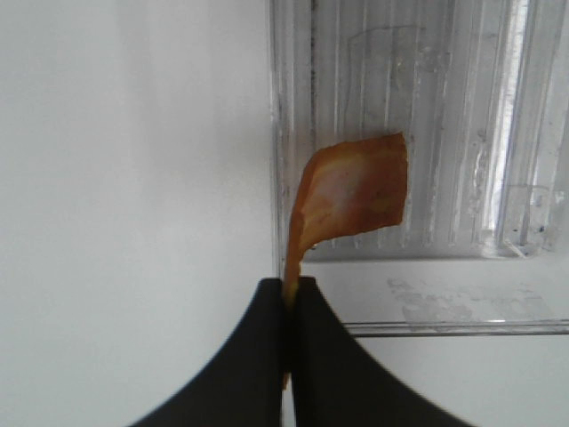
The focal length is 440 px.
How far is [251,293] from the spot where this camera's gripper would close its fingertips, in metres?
0.102

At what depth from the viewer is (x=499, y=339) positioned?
22.8cm

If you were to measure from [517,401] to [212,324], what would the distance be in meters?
0.171

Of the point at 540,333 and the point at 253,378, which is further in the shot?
the point at 540,333

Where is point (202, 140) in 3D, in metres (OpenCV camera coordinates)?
(-0.036, -0.024, 0.196)

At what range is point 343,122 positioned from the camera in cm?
19.4

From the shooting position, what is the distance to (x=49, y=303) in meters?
0.221

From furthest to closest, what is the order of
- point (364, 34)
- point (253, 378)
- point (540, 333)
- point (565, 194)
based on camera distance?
1. point (540, 333)
2. point (565, 194)
3. point (364, 34)
4. point (253, 378)

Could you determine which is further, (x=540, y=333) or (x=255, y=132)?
(x=540, y=333)

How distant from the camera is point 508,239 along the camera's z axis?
0.211 metres

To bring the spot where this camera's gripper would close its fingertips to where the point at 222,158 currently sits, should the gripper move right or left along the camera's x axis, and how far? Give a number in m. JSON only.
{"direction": "left", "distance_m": 0.027}

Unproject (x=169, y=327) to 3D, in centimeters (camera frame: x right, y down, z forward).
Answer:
(-5.8, 6.8, 22.6)

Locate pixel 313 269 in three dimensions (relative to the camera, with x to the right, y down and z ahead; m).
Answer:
(0.015, 0.037, 0.216)

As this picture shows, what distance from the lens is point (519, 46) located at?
18.4cm

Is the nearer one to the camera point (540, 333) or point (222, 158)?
point (222, 158)

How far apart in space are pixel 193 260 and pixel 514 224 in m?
0.154

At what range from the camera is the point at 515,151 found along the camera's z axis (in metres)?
0.198

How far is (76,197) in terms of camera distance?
0.204 metres

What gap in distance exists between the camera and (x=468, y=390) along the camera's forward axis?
0.238 meters

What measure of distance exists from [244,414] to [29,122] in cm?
18.0

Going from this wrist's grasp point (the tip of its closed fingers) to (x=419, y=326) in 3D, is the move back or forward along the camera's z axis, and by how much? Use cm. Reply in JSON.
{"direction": "forward", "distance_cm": 5.2}

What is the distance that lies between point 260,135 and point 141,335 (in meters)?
0.121

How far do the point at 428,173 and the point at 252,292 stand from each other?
4.03 inches

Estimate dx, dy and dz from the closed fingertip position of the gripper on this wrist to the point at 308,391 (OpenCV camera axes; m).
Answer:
(0.004, 0.000, -0.051)

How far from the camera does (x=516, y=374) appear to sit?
0.771 feet

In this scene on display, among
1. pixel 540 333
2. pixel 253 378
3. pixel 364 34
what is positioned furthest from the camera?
pixel 540 333
